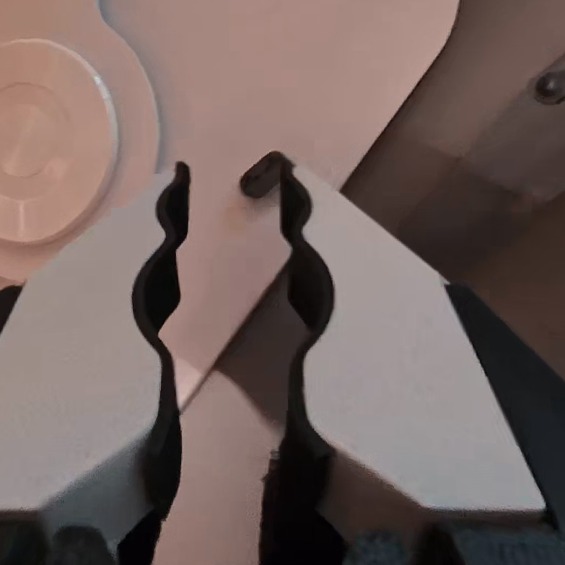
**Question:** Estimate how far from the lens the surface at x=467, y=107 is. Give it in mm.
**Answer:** About 151 mm.

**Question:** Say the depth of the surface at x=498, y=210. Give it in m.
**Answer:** About 0.147 m.

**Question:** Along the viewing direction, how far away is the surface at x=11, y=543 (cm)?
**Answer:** About 6.1 cm.

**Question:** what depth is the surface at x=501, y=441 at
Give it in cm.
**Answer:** About 7.4 cm.

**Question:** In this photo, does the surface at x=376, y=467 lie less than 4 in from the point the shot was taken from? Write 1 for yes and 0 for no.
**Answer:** 1

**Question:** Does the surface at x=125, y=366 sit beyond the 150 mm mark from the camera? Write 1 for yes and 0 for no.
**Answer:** 0

